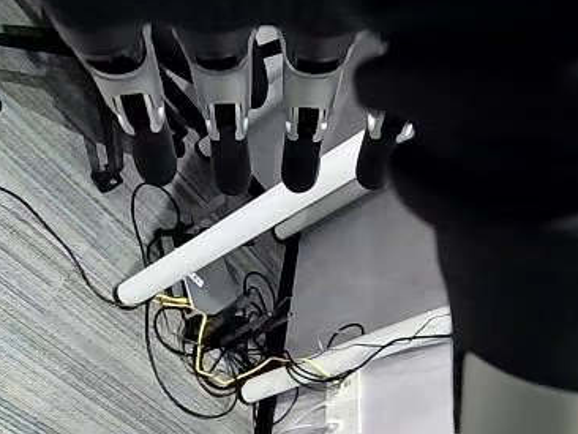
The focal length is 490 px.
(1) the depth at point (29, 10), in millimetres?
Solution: 1122 mm from the camera.
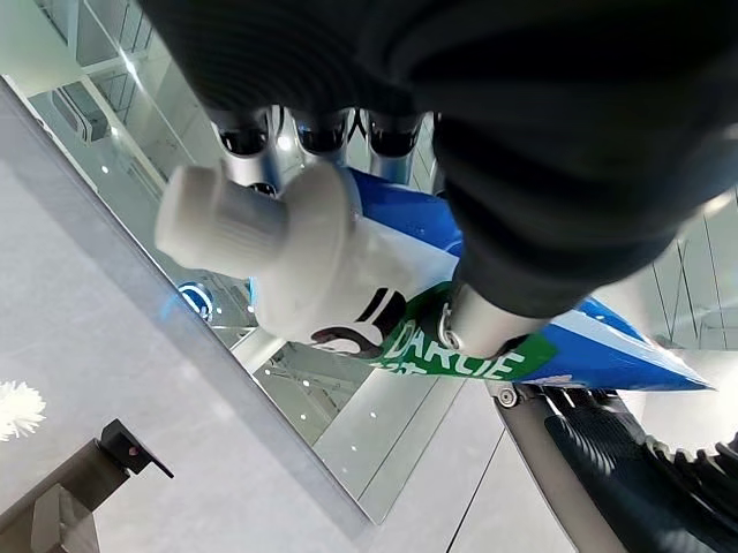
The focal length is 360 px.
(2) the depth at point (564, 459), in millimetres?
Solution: 250 mm from the camera.
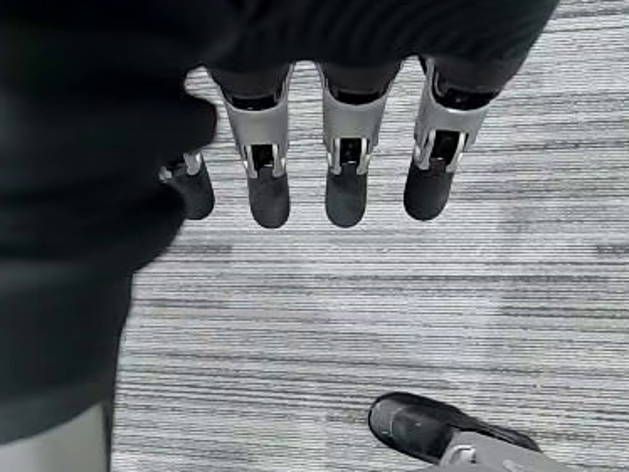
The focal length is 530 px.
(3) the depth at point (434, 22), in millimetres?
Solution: 85 mm from the camera.
